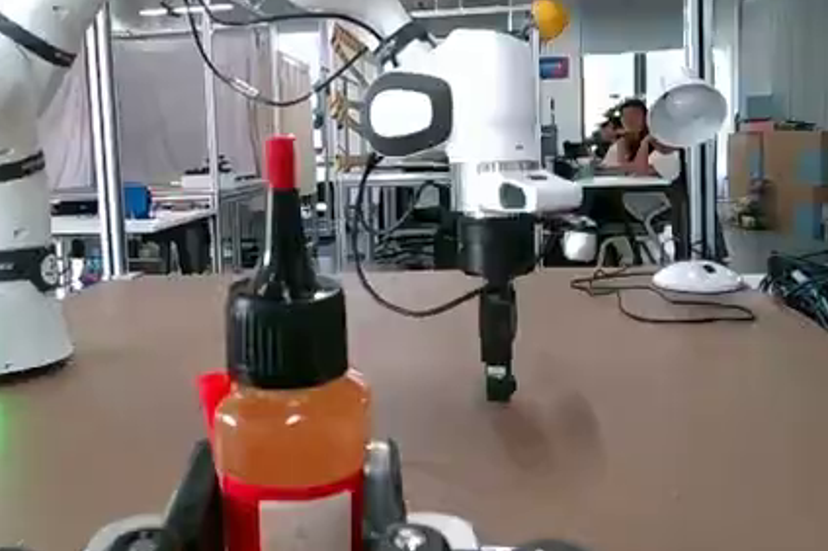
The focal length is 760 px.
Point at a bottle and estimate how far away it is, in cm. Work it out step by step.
Pixel: (293, 413)
Opposite edges: (219, 404), (368, 404)
Size in the image = 368 - 219 = 149 px
Physical size ≈ 2.5 cm
Depth = focal length * physical size / size in the image = 760 * 2.5 / 149 = 12.8 cm
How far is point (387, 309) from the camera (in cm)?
116.8
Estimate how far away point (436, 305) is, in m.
1.174
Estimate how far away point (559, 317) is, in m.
1.067
